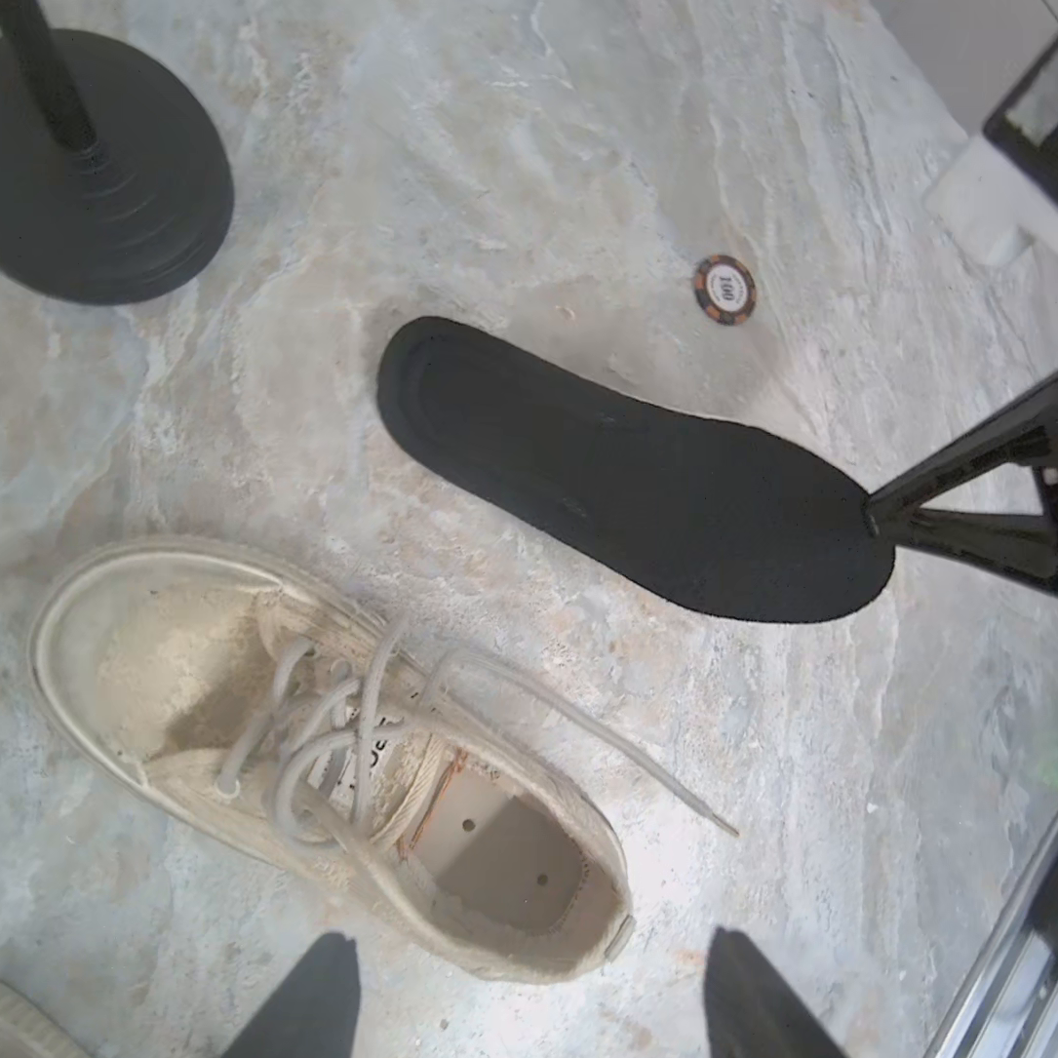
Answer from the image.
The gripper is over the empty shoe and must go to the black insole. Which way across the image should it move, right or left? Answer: right
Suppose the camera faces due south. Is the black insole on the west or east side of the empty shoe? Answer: west
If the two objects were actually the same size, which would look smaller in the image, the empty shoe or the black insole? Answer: the black insole
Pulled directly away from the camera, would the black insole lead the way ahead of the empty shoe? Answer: yes
